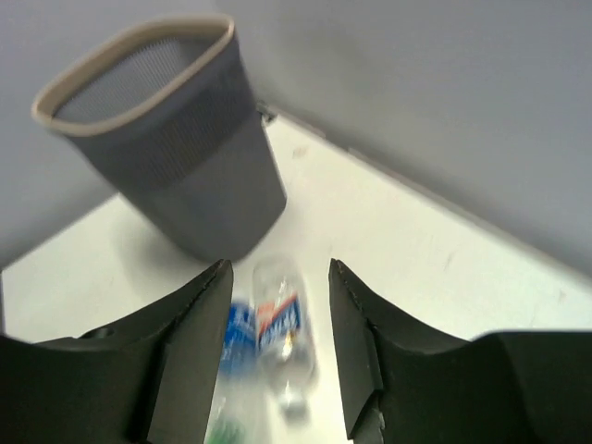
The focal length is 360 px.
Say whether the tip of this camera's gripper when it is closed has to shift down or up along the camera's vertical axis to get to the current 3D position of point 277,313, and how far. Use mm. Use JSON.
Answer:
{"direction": "down", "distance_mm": 91}

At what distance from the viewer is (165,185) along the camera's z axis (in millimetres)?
447

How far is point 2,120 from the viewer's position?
27.33 inches

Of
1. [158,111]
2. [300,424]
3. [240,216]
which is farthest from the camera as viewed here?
[240,216]

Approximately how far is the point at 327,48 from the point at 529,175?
36.7 cm

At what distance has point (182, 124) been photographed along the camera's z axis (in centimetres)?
42.0

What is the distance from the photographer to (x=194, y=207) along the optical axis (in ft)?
1.613

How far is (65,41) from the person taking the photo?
692 millimetres

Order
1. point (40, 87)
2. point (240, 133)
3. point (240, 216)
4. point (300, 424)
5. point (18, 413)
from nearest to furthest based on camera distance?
point (18, 413) < point (300, 424) < point (240, 133) < point (240, 216) < point (40, 87)

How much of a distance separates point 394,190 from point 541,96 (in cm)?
28.5

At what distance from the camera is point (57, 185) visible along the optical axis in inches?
31.87

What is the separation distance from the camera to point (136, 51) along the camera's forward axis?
0.569 m

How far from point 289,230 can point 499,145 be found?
1.112 feet

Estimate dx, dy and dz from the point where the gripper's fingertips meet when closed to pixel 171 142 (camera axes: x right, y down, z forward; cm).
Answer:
(-13.9, -11.5, 27.1)

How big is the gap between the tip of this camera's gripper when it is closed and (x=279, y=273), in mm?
424

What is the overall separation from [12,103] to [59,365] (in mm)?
867

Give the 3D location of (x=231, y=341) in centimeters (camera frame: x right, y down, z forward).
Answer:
(-8.1, 14.3, 45.4)

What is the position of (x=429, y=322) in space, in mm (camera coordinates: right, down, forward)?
(171, 121, 462)

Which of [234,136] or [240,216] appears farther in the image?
[240,216]

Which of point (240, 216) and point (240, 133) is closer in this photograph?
point (240, 133)

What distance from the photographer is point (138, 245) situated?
0.720 m

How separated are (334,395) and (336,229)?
10.30 inches

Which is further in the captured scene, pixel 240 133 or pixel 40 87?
pixel 40 87

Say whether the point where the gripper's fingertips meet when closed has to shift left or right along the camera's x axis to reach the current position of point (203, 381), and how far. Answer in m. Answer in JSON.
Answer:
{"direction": "left", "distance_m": 0.020}

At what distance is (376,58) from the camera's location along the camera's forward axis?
1.713 ft

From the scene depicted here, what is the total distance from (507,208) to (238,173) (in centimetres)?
37.9

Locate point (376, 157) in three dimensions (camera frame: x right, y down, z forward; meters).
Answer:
(0.152, -0.132, 0.685)
